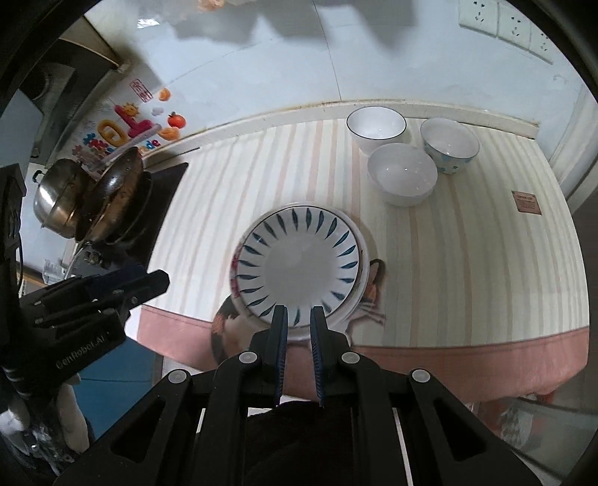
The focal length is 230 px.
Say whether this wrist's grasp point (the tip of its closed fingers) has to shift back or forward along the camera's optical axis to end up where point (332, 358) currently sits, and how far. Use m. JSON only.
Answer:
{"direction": "back", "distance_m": 0.050}

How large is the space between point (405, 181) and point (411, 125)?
17.8 cm

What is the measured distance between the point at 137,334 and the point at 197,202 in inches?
13.82

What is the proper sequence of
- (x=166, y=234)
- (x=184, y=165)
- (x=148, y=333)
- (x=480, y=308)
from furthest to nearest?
(x=184, y=165) > (x=166, y=234) > (x=148, y=333) > (x=480, y=308)

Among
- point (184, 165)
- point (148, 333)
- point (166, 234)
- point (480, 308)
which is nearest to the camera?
point (480, 308)

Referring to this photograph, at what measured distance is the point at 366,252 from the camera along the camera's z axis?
0.31 metres

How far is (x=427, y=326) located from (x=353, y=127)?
37.7 centimetres

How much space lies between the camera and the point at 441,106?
37.2 centimetres

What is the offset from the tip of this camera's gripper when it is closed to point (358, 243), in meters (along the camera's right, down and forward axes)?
(0.083, -0.050, 0.188)

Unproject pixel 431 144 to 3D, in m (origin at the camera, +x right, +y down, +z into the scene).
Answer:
(0.272, -0.222, 0.377)

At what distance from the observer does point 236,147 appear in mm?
547

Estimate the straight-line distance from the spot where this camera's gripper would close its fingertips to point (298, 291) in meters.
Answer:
0.21

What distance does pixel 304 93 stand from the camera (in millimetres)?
440

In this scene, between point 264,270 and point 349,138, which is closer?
point 264,270

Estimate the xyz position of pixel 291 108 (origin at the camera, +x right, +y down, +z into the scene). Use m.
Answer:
(-0.016, -0.351, 0.484)

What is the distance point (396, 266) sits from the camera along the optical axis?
1.077 ft

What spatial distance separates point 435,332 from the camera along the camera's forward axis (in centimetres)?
27.6

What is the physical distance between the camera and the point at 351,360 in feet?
0.24

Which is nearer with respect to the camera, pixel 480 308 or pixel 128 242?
pixel 480 308

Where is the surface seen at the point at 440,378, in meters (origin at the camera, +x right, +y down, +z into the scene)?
(0.203, 0.177, 0.248)

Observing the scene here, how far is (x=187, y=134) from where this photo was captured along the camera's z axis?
0.58m

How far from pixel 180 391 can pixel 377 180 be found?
15.49 inches

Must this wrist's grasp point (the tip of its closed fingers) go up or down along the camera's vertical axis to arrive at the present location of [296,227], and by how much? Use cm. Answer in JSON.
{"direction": "up", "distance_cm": 7.7}

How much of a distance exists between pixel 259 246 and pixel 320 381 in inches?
12.20

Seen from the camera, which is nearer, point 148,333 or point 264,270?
point 264,270

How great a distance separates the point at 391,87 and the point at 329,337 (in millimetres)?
525

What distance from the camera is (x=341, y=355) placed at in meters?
0.08
